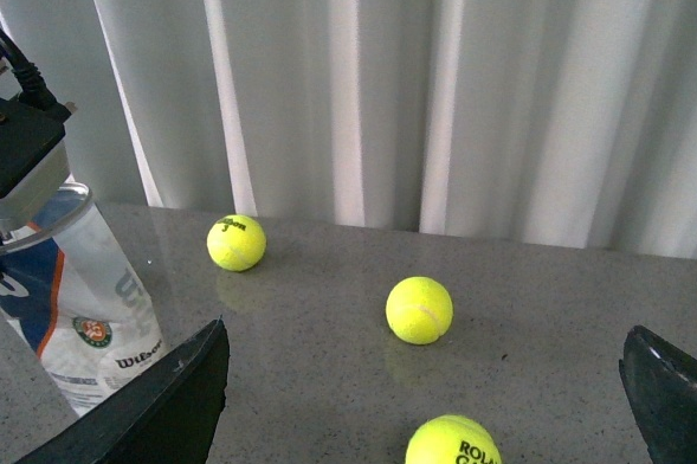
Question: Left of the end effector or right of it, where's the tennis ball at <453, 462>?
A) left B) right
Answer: B

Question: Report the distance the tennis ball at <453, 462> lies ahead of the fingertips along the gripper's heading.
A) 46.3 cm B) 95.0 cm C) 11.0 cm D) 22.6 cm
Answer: C

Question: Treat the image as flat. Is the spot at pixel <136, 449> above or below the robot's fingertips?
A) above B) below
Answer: B

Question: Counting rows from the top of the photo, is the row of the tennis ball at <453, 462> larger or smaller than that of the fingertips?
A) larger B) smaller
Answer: A

